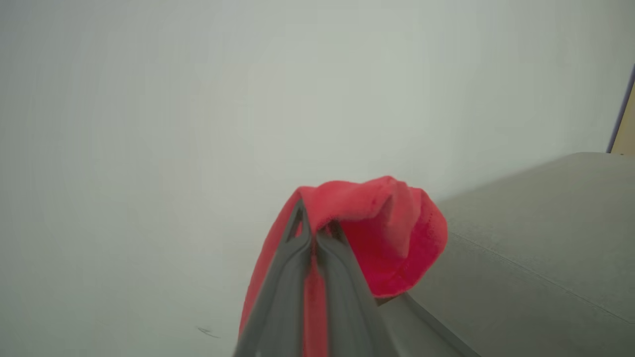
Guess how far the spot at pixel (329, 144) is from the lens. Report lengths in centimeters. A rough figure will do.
50 cm
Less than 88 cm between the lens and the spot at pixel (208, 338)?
Yes
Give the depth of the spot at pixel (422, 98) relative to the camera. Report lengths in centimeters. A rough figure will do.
57 cm
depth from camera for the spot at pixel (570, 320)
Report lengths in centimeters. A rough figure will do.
33 cm
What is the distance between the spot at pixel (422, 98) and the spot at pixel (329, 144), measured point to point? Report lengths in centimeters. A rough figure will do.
26 cm
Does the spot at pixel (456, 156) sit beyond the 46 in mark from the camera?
No
